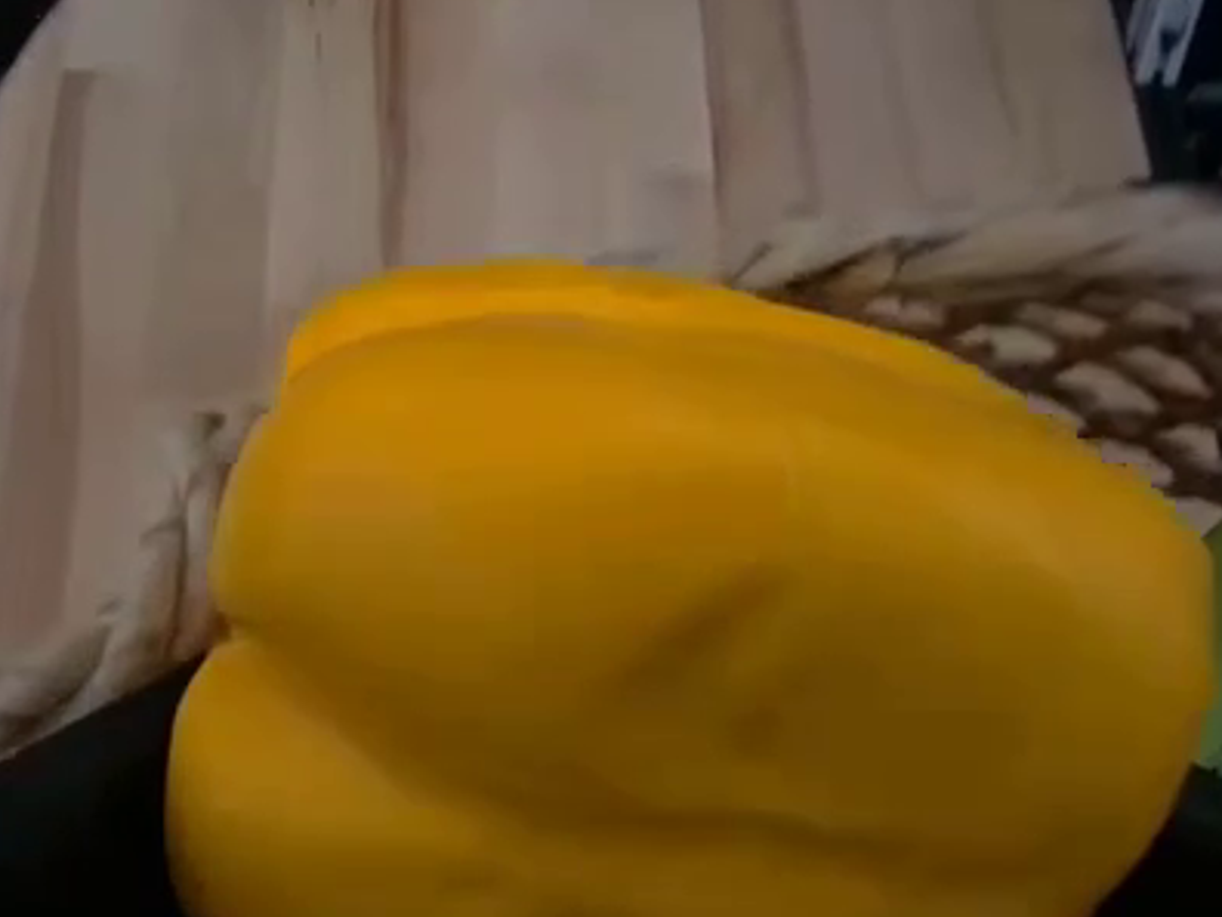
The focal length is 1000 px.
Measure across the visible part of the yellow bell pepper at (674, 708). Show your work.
Physical span ≈ 6.8 cm
Endpoints: (219, 606), (1165, 818)
Span in pixels = √((1165 - 219)² + (818 - 606)²) = 969 px
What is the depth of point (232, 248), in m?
0.404
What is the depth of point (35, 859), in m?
0.065
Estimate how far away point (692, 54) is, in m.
0.446
